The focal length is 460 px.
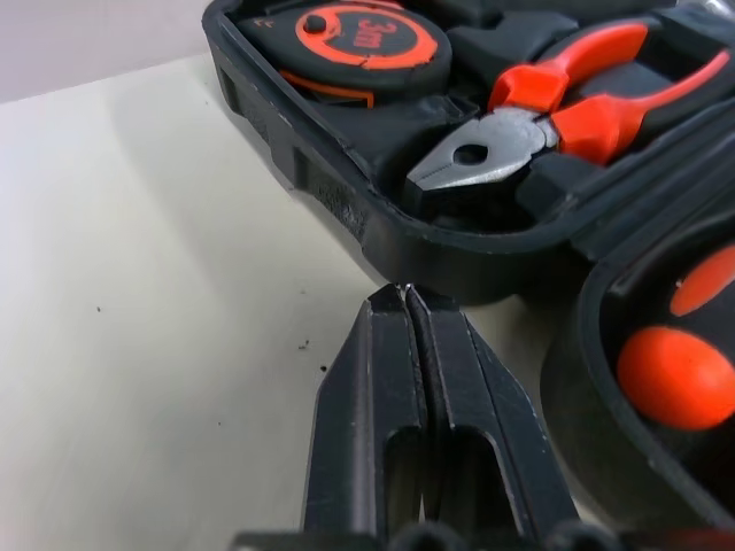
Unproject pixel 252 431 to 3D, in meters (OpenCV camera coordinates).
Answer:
(-0.025, 0.034, 0.098)

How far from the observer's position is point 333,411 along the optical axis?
0.061 meters

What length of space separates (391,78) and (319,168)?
0.132 ft

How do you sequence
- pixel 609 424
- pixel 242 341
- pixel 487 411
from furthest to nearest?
1. pixel 242 341
2. pixel 609 424
3. pixel 487 411

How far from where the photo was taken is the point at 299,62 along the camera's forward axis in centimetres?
13.8

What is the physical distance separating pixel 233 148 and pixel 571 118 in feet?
0.356

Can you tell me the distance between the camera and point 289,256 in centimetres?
13.0

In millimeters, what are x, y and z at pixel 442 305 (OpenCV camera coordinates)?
(13, 5, 79)

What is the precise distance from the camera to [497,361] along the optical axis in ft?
0.228

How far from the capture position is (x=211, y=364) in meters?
0.107

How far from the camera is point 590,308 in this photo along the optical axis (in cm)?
9.4

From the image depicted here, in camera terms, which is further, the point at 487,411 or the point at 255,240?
the point at 255,240

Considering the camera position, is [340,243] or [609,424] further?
[340,243]

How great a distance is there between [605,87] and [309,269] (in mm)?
115

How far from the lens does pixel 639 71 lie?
0.509 feet

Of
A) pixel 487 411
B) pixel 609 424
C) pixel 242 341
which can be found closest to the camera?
pixel 487 411

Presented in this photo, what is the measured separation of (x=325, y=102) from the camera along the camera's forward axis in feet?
0.449

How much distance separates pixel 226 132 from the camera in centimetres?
16.0

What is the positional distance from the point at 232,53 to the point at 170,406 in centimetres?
10.9

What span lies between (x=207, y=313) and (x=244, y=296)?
0.034ft

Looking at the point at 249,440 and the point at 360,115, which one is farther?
the point at 360,115

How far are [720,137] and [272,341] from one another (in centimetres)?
13.2

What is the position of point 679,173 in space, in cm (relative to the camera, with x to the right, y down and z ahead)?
(8.0, -2.7, 11.5)
